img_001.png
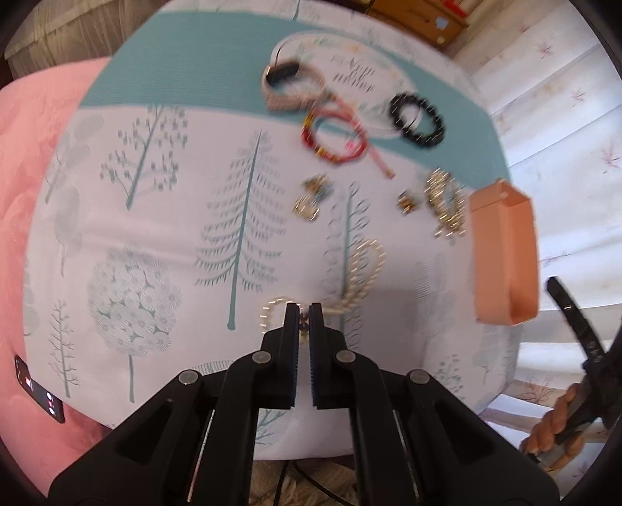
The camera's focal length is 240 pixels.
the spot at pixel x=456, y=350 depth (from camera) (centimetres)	20
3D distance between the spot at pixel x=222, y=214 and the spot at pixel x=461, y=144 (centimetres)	33
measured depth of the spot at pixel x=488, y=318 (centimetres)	19
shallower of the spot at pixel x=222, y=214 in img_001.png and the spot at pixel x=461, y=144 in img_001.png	spot at pixel x=222, y=214 in img_001.png
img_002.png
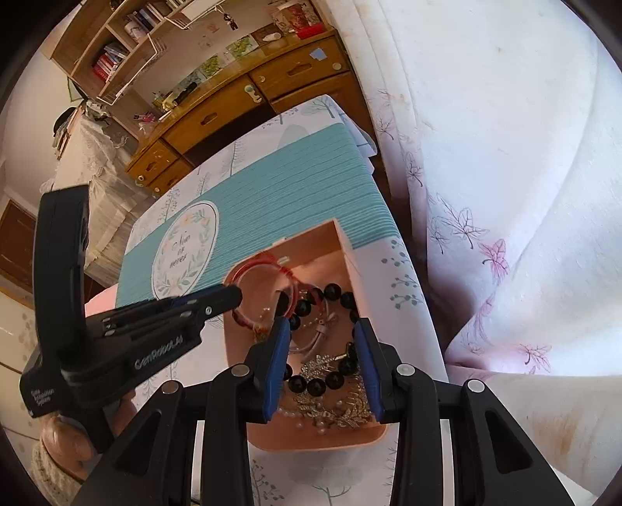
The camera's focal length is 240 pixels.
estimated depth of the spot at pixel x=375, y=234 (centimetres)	24
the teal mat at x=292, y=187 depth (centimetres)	31
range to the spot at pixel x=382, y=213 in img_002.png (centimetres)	24
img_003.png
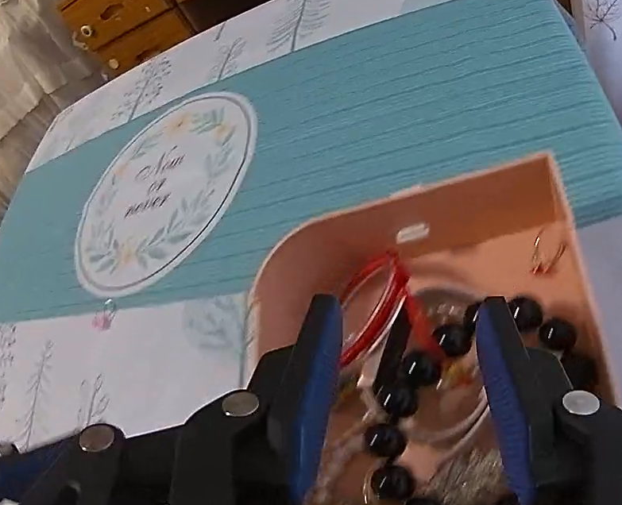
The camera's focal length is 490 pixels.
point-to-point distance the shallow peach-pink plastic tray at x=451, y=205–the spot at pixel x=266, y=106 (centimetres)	22
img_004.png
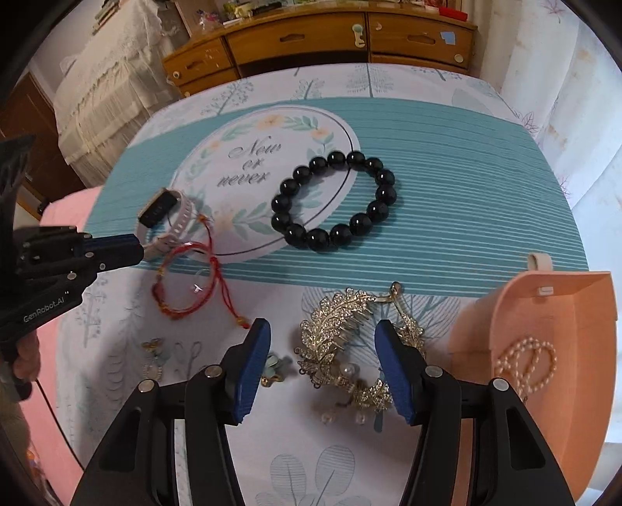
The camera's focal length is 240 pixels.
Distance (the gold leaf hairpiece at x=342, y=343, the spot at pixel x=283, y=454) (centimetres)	8
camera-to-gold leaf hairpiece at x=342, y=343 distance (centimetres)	13
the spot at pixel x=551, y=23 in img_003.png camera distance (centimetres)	27
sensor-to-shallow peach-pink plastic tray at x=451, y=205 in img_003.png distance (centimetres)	20
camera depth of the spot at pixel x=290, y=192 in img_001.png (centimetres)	18
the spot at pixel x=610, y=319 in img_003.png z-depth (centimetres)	17
